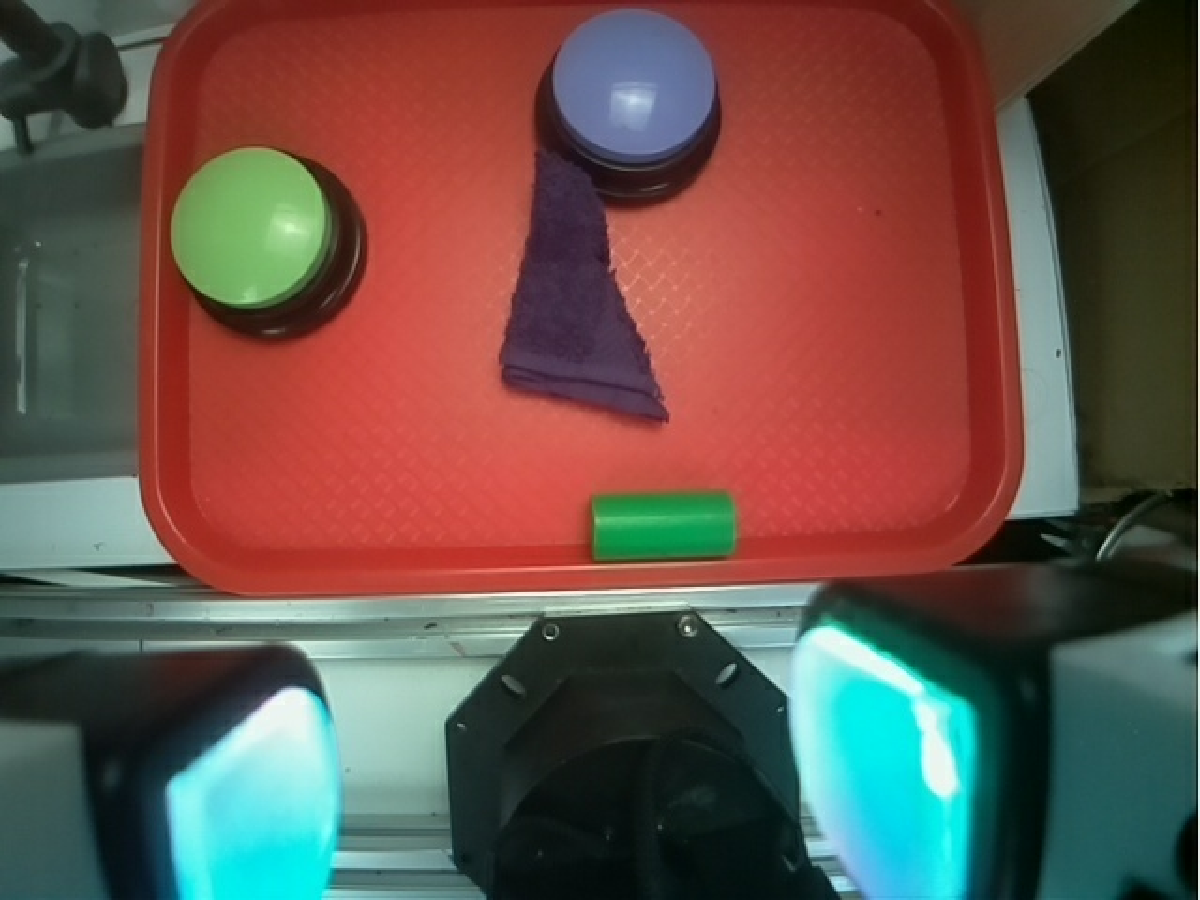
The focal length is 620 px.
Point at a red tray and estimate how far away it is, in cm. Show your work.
Position in the image: (842, 340)
Opposite edges: (141, 298), (1013, 298)
Apparent size = 1013 − 141 = 872 px
Physical size ≈ 40.3 cm
Distance from the camera = focal length × physical size ÷ apparent size = 620 × 40.3 ÷ 872 = 28.7 cm
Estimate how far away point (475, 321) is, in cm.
28.3
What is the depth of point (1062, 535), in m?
0.29
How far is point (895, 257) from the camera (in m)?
0.29
